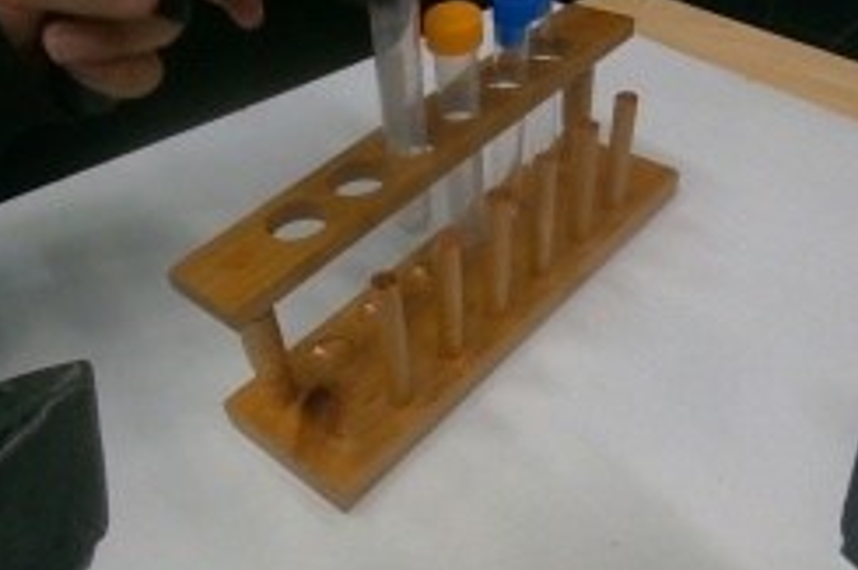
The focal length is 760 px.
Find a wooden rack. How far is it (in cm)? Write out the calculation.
Location: (348, 396)
Edges: (357, 144), (533, 330)
Apparent span = √((533 - 357)² + (330 - 144)²) = 256 px
Physical span ≈ 10.4 cm
Distance = focal length · physical span / apparent span = 760 · 10.4 / 256 = 30.9 cm
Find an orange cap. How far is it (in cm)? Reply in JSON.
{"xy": [453, 19], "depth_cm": 26.8}
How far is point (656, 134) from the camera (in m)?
0.427
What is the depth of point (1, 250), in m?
0.423
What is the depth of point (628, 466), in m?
0.277
